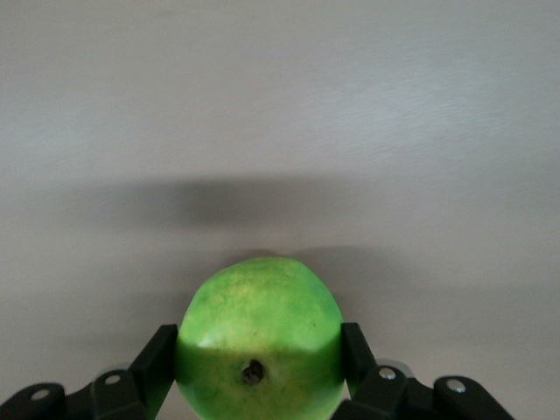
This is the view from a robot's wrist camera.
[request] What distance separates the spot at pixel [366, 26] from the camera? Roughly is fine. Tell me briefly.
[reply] Roughly 7 inches.
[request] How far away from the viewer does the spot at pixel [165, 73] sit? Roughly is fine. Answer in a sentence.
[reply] I'd estimate 8 inches.
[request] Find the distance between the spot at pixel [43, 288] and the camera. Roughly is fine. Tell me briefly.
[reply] Looks like 9 inches.
